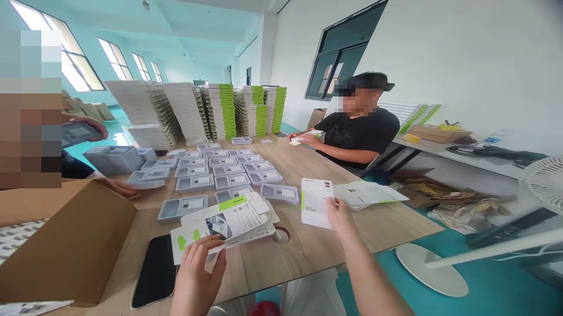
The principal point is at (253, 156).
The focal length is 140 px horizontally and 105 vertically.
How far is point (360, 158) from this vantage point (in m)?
0.733

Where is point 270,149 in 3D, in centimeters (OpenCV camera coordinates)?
(11.2, -5.8, 91.4)

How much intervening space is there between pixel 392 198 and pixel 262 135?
2.922 feet

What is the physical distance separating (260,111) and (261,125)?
14.4 cm

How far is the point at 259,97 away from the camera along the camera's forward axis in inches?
39.53

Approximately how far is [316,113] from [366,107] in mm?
1674

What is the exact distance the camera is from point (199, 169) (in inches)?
25.39

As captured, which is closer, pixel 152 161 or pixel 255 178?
pixel 255 178

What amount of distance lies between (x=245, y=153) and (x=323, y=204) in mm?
525

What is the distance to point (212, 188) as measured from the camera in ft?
1.768

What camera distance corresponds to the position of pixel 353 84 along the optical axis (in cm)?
75.7

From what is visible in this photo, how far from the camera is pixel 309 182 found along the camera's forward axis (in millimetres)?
455

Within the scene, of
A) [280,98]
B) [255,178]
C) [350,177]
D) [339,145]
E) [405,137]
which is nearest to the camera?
[255,178]

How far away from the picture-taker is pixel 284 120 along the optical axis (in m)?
4.154

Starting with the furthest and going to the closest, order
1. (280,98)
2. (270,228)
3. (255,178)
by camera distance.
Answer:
(280,98) → (255,178) → (270,228)

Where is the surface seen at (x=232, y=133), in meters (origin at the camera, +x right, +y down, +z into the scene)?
(-0.162, -0.229, 1.033)

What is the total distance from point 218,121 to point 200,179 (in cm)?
59.8

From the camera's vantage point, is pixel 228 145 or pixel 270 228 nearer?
pixel 270 228

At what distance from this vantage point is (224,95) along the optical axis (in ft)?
2.769

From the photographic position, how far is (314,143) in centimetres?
79.5

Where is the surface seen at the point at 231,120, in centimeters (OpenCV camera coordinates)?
(-15.5, -33.4, 96.2)

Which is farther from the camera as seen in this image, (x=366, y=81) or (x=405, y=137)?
(x=405, y=137)

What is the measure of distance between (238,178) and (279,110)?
867mm
